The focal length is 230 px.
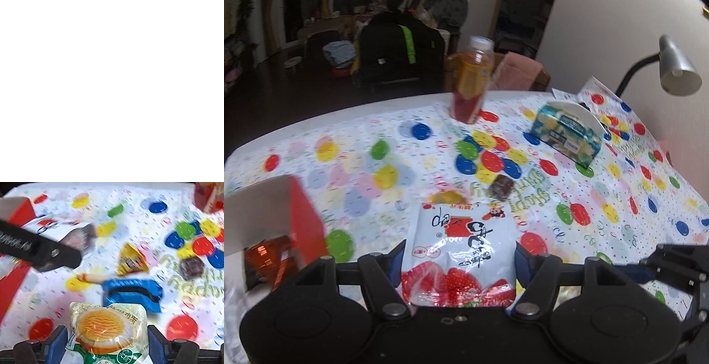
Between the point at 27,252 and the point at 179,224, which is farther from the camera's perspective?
the point at 179,224

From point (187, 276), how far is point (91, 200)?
312 millimetres

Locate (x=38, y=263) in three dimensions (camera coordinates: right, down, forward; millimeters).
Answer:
(-45, -6, 134)

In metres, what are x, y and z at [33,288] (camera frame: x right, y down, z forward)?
(-0.131, 0.026, 0.364)

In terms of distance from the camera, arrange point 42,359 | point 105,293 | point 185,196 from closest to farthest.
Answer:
point 42,359, point 105,293, point 185,196

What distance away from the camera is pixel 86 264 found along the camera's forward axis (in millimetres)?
388

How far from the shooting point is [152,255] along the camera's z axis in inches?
15.07

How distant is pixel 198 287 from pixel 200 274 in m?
0.027

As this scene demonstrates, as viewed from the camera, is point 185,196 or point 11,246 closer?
point 11,246

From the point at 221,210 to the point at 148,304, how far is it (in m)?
0.316

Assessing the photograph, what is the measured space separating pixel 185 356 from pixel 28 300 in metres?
0.315

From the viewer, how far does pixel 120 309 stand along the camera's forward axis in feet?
0.454

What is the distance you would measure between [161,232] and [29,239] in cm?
33.6

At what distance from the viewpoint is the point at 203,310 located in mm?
301

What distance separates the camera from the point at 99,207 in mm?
506

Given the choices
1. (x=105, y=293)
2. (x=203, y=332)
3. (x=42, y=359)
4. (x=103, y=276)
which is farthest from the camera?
(x=103, y=276)

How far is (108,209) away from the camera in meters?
0.494

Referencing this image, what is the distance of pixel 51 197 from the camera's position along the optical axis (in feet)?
1.885

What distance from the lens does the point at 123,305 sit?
141 millimetres

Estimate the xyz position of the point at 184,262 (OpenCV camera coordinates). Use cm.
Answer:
(11.2, -1.6, 33.8)

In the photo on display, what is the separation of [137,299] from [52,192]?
0.451 m

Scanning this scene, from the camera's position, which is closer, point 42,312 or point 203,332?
point 203,332

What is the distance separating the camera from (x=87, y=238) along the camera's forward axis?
0.205 m
